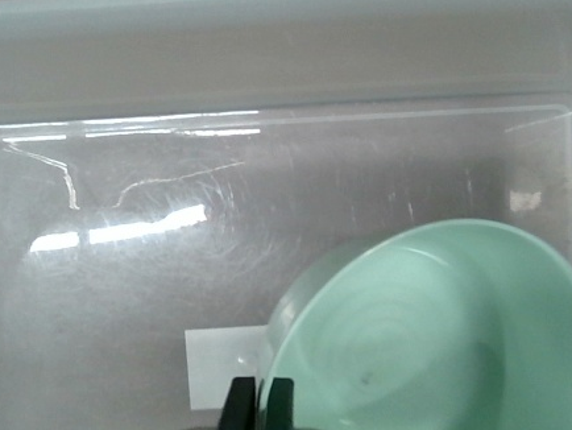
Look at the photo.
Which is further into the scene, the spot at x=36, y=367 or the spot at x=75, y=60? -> The spot at x=36, y=367
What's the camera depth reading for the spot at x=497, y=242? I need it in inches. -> Approx. 6.5 inches
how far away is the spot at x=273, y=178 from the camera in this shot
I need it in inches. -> Approx. 8.5 inches
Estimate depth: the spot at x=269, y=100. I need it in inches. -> Approx. 8.2 inches
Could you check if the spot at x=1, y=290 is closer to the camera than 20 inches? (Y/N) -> Y
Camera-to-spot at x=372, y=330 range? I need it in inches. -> Approx. 7.7 inches
